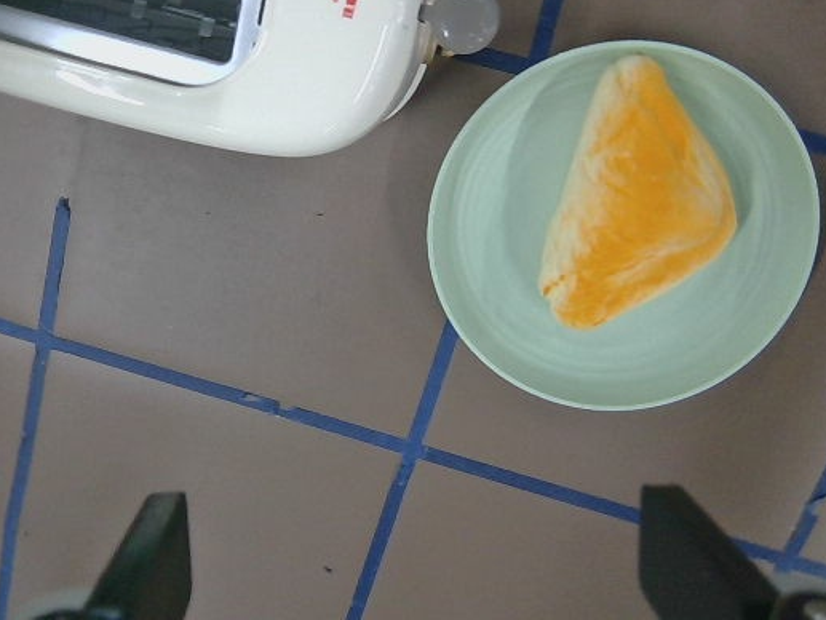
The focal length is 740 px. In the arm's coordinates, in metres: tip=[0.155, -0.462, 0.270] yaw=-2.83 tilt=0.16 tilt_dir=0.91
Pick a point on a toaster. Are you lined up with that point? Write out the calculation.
Toaster: at (272, 29)
Spot straight below the gripper: (438, 261)
Offset right in the picture ~ -0.054 m
Offset up in the picture ~ 0.111 m
Picture right, in the arm's axes = (cos(yaw), sin(yaw)) = (cos(-2.83), sin(-2.83)) = (-0.952, -0.307)
Picture up, in the arm's axes = (-sin(yaw), cos(yaw)) = (0.307, -0.952)
Move = offset right * picture right + offset up * picture up = -0.054 * (-0.952, -0.307) + 0.111 * (0.307, -0.952) = (0.085, -0.089) m
Target = tip + move = (0.155, -0.462) + (0.085, -0.089) = (0.240, -0.551) m
Length of the move = sqrt(0.085**2 + (-0.089)**2) = 0.123 m
Lined up (within 0.02 m)? 0.123 >= 0.02, so no
